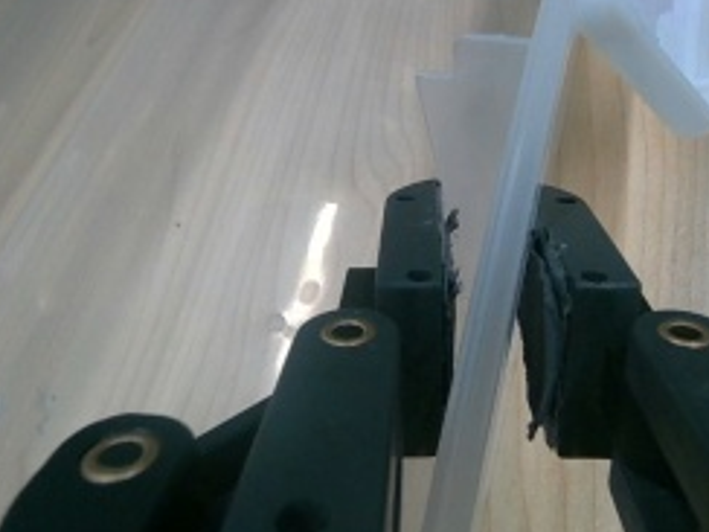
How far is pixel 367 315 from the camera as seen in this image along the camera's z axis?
0.08 meters

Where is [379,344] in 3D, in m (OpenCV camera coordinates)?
(0.003, 0.009, 0.076)

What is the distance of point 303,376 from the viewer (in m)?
0.07

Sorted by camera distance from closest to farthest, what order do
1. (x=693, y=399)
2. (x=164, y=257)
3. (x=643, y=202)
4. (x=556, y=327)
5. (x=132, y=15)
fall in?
1. (x=693, y=399)
2. (x=556, y=327)
3. (x=643, y=202)
4. (x=164, y=257)
5. (x=132, y=15)

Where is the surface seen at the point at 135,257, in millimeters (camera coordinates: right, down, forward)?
(-70, -3, 214)

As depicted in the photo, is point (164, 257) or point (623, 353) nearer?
point (623, 353)

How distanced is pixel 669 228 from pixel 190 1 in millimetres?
208

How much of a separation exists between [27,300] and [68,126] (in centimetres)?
7.1

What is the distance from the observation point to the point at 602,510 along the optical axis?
0.15 metres

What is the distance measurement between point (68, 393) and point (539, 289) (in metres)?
0.16

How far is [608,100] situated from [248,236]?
126mm

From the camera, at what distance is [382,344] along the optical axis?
7.6cm

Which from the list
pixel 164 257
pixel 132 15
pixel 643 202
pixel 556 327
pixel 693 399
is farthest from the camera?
pixel 132 15

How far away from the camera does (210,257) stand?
20.7cm

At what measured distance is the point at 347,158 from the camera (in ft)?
0.70

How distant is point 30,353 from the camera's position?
0.21 meters

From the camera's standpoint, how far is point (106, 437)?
66 millimetres

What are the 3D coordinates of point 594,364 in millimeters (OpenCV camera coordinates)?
(31, 13, 79)

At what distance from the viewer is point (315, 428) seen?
0.208ft

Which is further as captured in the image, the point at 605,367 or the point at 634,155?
the point at 634,155

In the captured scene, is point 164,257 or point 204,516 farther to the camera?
point 164,257

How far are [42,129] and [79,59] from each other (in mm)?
35
